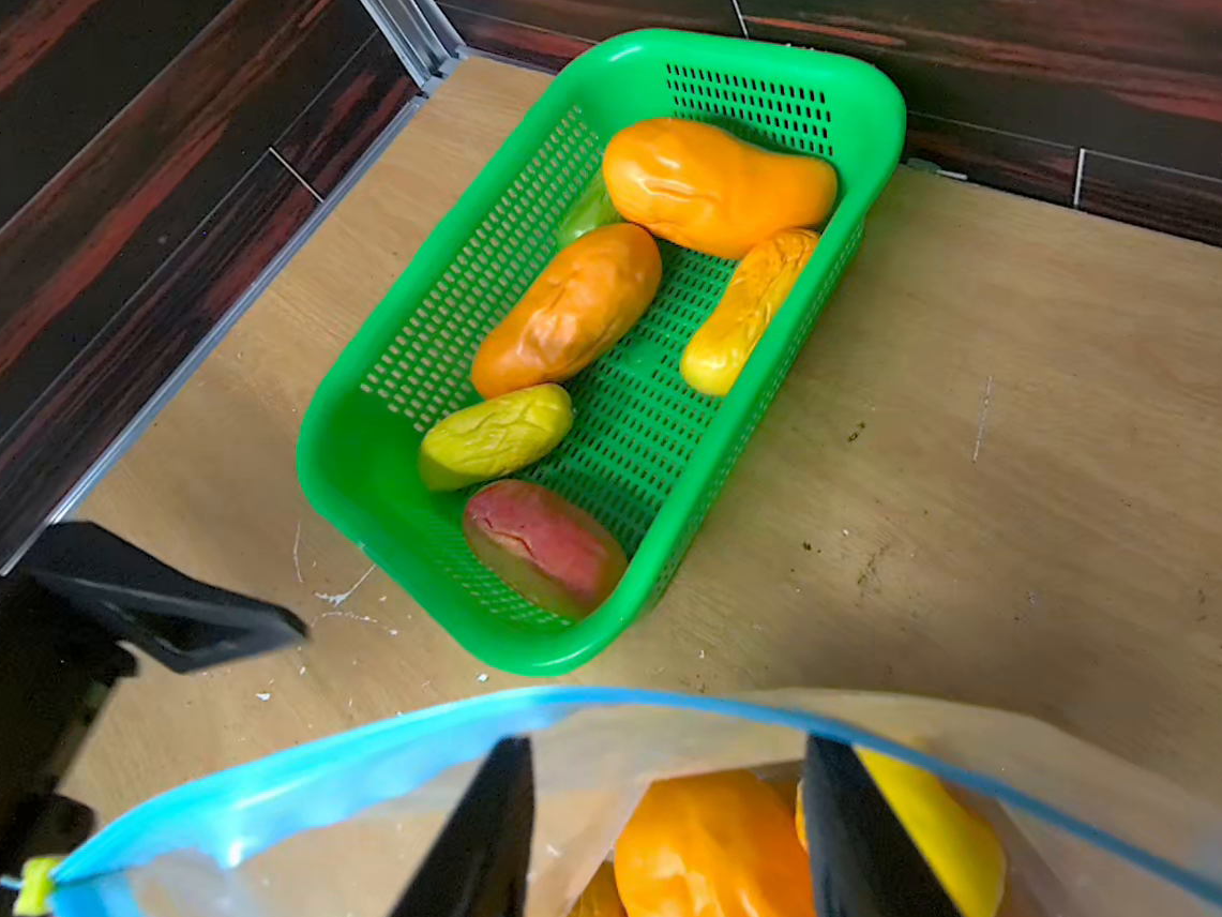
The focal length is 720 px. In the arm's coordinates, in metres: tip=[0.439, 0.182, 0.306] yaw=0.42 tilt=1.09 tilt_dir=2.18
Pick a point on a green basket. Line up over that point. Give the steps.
Green basket: at (646, 459)
Where the gripper would land: (861, 853)
Error right in the image ≈ -0.101 m
Error up in the image ≈ 0.195 m
Image right, in the arm's axes = (cos(yaw), sin(yaw)) = (cos(0.42), sin(0.42)) = (0.913, 0.408)
Image up, in the arm's axes = (-sin(yaw), cos(yaw)) = (-0.408, 0.913)
Move = error right × image right + error up × image up = -0.101 × (0.913, 0.408) + 0.195 × (-0.408, 0.913) = (-0.172, 0.137) m
Goal = tip + move = (0.439, 0.182) + (-0.172, 0.137) = (0.267, 0.319) m
Length of the move = √((-0.172)² + 0.137²) = 0.220 m
Lined up to begin with (within 0.02 m)? 0.220 ≥ 0.02, so no
